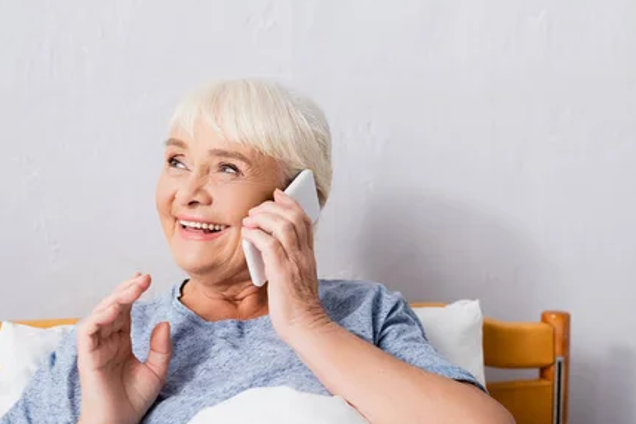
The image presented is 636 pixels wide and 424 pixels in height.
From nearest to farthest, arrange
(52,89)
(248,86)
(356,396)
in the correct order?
(356,396)
(248,86)
(52,89)

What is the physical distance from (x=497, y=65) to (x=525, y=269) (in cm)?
41

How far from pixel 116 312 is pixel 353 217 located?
71 centimetres

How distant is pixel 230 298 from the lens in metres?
1.32

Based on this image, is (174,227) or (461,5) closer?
(174,227)

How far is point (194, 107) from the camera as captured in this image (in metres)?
1.28

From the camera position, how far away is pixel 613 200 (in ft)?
5.78

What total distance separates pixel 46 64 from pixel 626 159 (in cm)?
111

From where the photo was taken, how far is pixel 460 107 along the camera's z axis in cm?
173

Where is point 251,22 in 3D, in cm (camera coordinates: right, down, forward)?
(-13, -36, 168)

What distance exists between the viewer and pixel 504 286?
177 cm

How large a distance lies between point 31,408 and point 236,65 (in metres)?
0.74

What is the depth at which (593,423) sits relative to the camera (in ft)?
5.89

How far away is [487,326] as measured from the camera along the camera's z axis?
1.59 meters

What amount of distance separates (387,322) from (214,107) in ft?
1.32

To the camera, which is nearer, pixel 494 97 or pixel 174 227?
pixel 174 227

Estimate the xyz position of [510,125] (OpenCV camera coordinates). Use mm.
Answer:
(381, -171, 1738)

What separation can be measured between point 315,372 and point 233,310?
0.78ft

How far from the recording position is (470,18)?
1.72m

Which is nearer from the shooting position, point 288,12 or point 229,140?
point 229,140

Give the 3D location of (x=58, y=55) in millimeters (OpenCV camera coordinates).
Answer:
(-450, -271, 1557)

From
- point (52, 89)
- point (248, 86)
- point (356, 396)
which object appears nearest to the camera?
point (356, 396)

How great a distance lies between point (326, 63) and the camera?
1.71 m
